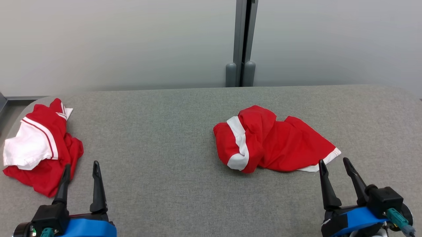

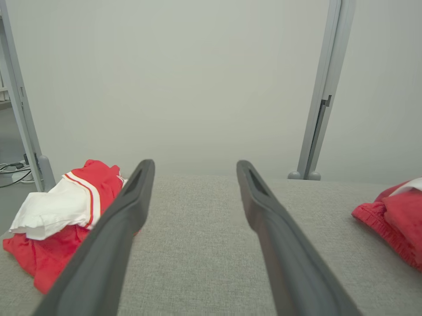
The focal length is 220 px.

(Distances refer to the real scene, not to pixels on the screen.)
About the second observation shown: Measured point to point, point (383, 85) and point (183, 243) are 72.1 centimeters apart.
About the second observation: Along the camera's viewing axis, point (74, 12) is 59.1 centimeters out.
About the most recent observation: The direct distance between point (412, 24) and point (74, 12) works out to 95.3 centimeters.
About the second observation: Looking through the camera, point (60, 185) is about 31.9 centimeters away.
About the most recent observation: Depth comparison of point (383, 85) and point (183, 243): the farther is point (383, 85).
